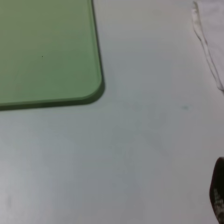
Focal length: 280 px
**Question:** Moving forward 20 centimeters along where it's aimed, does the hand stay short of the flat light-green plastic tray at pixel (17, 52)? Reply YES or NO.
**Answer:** YES

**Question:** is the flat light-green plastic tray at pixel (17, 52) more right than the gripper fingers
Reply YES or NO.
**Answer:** NO

